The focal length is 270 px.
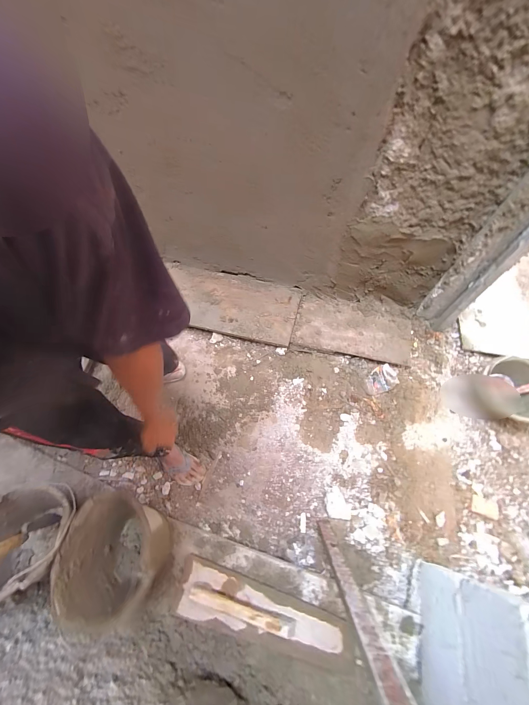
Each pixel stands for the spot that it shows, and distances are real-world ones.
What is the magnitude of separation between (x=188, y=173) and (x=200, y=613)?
54.90 inches

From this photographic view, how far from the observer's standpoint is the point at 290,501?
957mm

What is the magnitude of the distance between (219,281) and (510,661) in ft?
4.688

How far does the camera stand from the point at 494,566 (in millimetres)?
839

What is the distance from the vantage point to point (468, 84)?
1.942ft

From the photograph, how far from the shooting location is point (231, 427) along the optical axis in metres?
1.090

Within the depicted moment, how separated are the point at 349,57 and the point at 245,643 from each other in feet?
4.985

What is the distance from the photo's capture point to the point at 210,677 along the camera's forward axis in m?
0.701

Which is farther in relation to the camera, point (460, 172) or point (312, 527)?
point (312, 527)

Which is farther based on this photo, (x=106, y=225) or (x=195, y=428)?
(x=195, y=428)

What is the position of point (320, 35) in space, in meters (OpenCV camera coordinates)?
(0.122, -0.699, 0.585)

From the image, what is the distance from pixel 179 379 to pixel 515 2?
1.339 m

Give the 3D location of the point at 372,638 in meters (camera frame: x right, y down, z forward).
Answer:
(0.198, 0.522, 0.484)

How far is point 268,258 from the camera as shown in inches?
46.00

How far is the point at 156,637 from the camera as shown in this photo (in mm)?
757

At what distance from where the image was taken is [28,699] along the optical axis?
50.9 centimetres

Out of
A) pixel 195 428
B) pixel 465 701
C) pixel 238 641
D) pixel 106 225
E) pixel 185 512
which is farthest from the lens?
pixel 195 428

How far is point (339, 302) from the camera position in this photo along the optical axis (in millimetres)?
1268

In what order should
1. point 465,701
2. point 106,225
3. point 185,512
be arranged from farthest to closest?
1. point 185,512
2. point 465,701
3. point 106,225

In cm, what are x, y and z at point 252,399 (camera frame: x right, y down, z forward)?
(-5.1, 20.2, 112.8)

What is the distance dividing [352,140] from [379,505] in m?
1.151

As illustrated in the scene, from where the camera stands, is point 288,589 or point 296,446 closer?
point 288,589

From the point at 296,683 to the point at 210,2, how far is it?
1.684m
